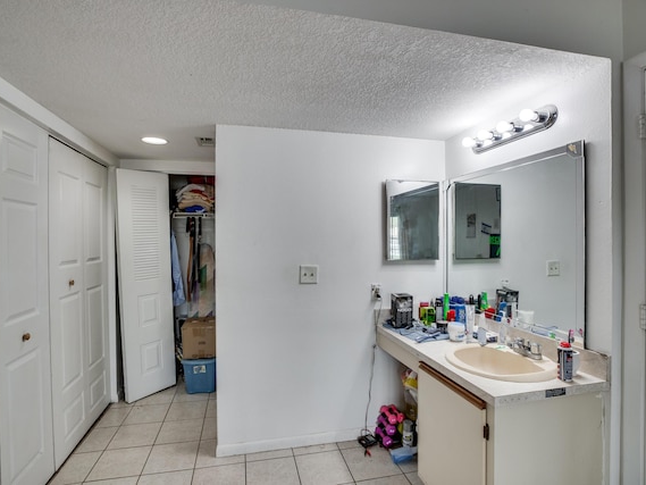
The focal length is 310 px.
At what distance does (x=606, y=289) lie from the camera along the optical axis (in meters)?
1.37

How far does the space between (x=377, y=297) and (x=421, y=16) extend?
1621mm

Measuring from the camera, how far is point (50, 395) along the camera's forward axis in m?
1.73

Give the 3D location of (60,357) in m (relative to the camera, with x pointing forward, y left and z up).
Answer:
(1.84, 1.61, -0.70)

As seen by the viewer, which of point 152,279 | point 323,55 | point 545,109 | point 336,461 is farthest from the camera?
point 152,279

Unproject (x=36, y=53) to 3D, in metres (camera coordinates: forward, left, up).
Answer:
(1.18, 1.13, 0.74)

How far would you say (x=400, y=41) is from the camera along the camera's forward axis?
117 cm

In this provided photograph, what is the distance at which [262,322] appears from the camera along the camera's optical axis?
205cm

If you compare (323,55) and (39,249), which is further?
(39,249)

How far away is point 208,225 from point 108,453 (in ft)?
6.58

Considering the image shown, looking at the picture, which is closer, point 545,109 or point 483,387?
point 483,387

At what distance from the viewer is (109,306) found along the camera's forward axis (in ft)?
8.43

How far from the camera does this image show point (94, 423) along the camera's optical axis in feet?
7.58

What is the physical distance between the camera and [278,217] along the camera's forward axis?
2069mm

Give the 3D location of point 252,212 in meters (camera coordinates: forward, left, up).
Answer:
(2.03, 0.47, 0.19)

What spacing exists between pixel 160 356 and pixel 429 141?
9.72ft

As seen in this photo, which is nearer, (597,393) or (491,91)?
(597,393)

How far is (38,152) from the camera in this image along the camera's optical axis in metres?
1.64

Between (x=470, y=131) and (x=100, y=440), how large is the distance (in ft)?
10.9

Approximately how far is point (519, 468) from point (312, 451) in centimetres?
126

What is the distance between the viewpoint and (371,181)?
224 cm

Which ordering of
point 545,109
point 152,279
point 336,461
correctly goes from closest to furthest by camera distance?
point 545,109 → point 336,461 → point 152,279

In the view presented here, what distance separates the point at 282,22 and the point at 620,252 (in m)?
1.61
